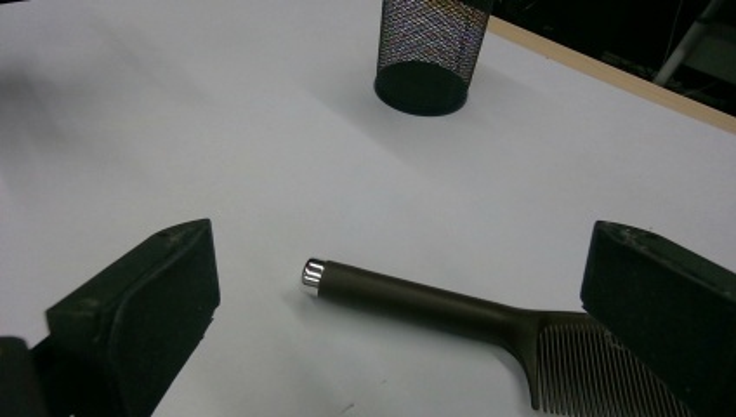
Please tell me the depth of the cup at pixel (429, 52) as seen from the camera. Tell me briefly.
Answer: Around 0.270 m.
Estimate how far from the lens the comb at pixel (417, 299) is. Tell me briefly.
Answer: About 0.176 m from the camera.
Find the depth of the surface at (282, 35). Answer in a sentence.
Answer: The camera is 0.396 m from the surface at (282, 35).
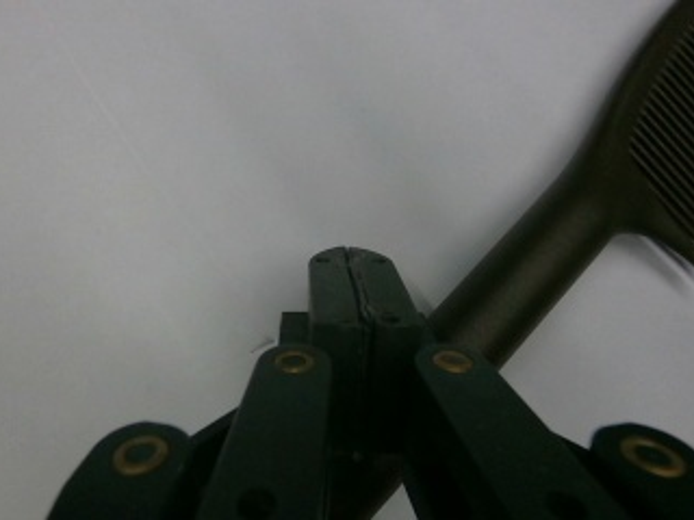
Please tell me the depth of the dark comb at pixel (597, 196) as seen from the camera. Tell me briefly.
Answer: Around 0.121 m.
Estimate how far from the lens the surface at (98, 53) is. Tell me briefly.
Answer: About 0.115 m from the camera.
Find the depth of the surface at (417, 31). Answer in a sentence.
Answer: The camera is 0.130 m from the surface at (417, 31).
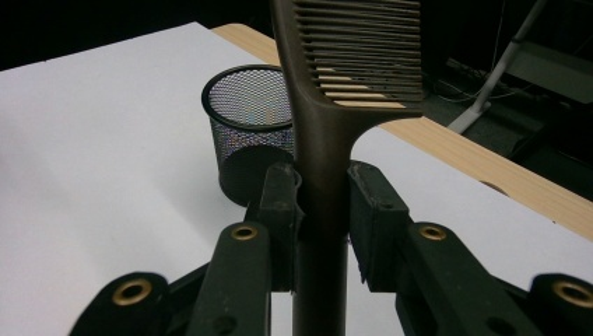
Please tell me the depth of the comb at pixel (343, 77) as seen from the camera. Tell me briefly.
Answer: Around 0.092 m.
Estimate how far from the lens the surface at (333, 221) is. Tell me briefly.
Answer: About 0.093 m from the camera.
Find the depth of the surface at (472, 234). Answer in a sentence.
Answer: The camera is 0.275 m from the surface at (472, 234).
